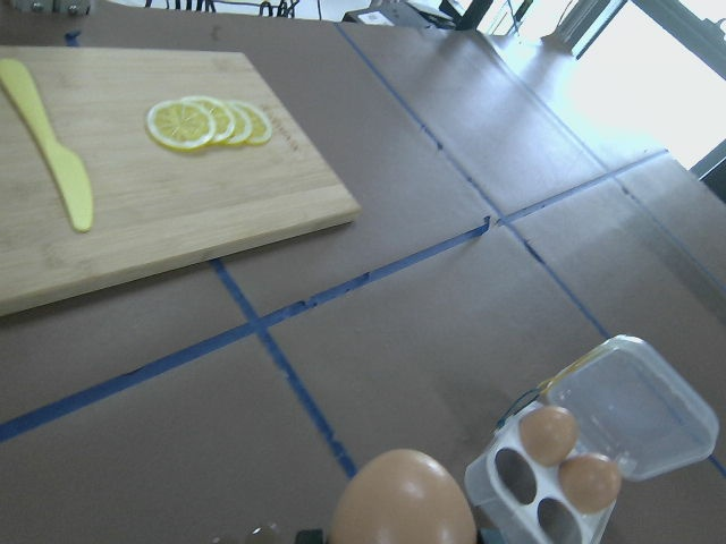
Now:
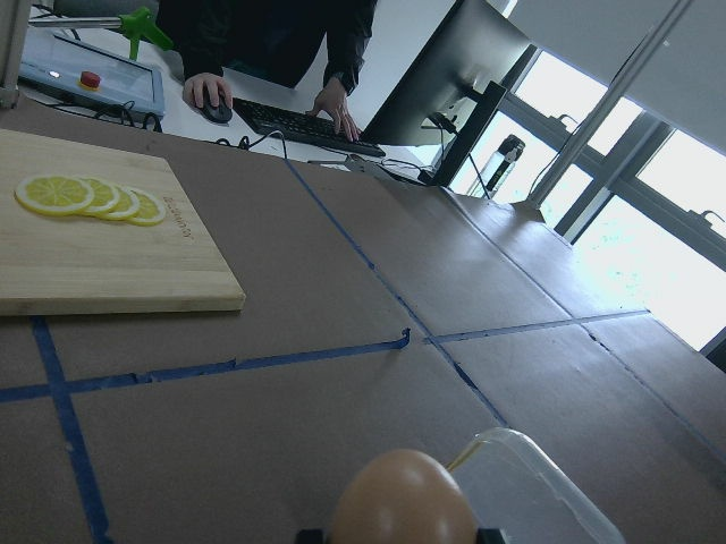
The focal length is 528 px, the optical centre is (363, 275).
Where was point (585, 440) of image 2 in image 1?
[629, 298]
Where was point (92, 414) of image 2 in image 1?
[289, 342]
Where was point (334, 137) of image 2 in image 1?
out of view
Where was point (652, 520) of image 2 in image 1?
[680, 361]
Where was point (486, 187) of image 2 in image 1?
[514, 17]
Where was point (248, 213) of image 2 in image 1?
[325, 103]
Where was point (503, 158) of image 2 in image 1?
out of view
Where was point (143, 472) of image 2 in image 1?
[340, 384]
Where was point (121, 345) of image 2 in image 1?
[283, 274]
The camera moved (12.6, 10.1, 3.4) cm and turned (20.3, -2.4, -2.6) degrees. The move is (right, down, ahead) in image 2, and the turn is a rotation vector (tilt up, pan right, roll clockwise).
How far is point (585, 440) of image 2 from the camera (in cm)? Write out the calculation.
In image 1: (629, 298)
Lens distortion: small
Without the rotation = (629, 298) rotated by (-20.3, 2.4, 2.6) degrees = (677, 515)
Shift in x = 677 − 585 = 92 px
Pixels from centre = 677 − 363 = 314 px
Depth = (focal length × move right − pixels from centre × move ahead) ÷ shift = (528 × 12.6 − 314 × 3.4) ÷ 92 = (6652.8 − 1067.6) ÷ 92 = 5585.2 ÷ 92 = 60.7 cm
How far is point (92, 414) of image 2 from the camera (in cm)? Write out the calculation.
In image 1: (289, 342)
Lens distortion: small
Without the rotation = (289, 342) rotated by (-20.3, 2.4, 2.6) degrees = (296, 546)
Shift in x = 296 − 92 = 204 px
Pixels from centre = 296 − 363 = -67 px
Depth = (focal length × move right − pixels from centre × move ahead) ÷ shift = (528 × 12.6 − (-67) × 3.4) ÷ 204 = (6652.8 − (-227.8)) ÷ 204 = 6880.6 ÷ 204 = 33.7 cm
